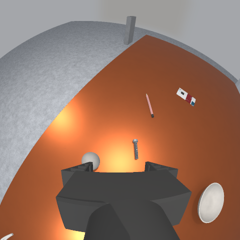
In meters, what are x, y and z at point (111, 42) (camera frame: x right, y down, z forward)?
(-0.145, -1.659, 2.045)

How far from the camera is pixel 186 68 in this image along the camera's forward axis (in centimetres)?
53.9

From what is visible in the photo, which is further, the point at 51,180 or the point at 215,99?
the point at 215,99

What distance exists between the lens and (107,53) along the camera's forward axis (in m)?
1.716

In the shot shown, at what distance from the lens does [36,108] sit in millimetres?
1013

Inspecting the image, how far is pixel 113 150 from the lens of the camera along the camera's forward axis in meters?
0.265

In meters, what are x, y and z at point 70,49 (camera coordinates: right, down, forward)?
(-0.940, -1.385, 1.776)

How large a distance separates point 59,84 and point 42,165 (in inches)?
50.03

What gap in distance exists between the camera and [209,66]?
0.673m

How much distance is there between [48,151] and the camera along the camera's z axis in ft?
0.783

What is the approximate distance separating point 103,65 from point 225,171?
5.515ft

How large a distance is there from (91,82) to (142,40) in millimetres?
598

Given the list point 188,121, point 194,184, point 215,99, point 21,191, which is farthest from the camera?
point 215,99

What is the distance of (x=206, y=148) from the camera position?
0.291 metres

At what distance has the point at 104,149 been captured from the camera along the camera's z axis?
26.3 cm

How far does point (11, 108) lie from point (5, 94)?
1.513 feet

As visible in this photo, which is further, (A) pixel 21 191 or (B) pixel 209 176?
(B) pixel 209 176
